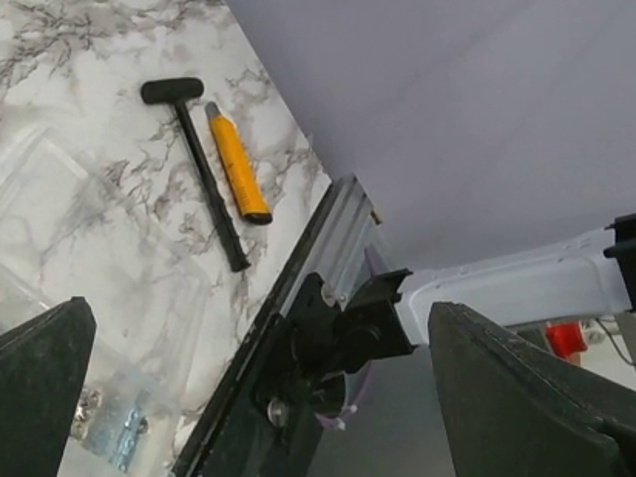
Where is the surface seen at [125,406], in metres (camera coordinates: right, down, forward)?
(-0.149, 0.130, 0.460)

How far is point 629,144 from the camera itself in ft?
2.43

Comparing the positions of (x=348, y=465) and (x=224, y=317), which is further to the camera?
(x=348, y=465)

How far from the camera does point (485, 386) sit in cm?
11.0

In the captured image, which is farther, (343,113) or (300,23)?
(343,113)

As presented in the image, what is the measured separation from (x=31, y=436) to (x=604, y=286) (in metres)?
0.46

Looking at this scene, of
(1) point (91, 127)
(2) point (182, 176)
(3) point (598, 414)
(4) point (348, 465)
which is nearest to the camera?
(3) point (598, 414)

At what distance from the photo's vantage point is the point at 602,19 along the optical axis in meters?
0.67

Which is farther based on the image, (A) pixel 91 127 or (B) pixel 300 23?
(B) pixel 300 23

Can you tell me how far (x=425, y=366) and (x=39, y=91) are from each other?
2.231 ft

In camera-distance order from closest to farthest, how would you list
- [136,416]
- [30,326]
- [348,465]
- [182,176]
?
1. [30,326]
2. [136,416]
3. [182,176]
4. [348,465]

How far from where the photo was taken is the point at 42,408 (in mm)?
115

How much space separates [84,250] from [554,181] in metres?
0.60

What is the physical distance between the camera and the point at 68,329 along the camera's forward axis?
0.13 metres

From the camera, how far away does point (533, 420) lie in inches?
3.54

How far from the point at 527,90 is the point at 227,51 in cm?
36.2

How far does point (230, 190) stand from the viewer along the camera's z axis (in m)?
0.65

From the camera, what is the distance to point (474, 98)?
2.496 ft

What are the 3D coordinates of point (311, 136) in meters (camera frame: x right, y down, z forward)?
(-0.011, -0.144, 0.858)

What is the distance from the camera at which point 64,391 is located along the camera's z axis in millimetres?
127

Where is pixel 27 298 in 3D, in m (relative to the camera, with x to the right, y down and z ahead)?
(-0.207, 0.043, 0.419)

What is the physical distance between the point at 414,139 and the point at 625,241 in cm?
38.3

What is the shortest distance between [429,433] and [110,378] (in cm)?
56.9
